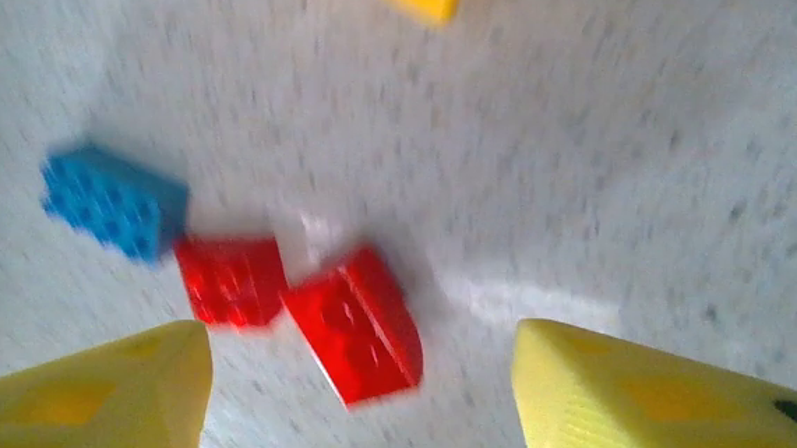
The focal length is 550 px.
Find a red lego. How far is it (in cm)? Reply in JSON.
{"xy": [352, 316], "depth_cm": 18.4}
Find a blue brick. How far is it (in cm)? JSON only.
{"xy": [109, 197], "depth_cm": 22.1}
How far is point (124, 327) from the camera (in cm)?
27.6
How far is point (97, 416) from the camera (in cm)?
6.1
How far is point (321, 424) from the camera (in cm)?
23.5
